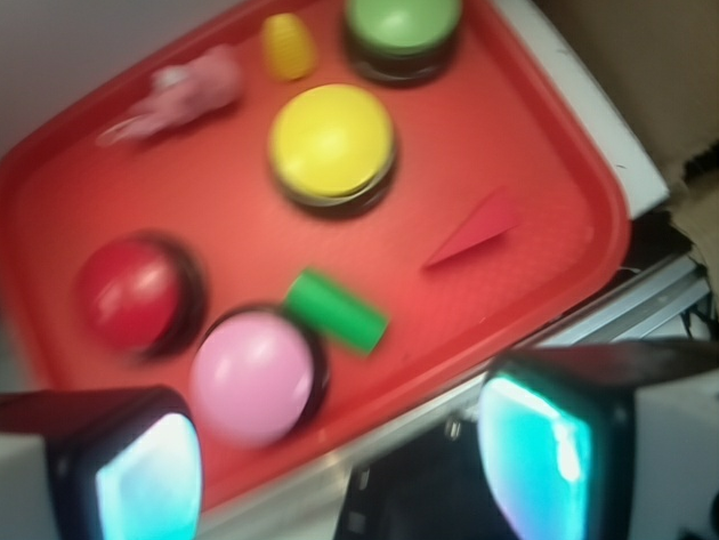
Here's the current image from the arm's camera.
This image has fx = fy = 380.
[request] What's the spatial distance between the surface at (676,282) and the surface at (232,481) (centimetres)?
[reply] 31.3
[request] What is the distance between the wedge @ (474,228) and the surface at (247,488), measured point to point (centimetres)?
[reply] 21.2
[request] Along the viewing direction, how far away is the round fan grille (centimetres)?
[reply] No round fan grille in this image
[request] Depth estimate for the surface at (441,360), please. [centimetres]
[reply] 23.6
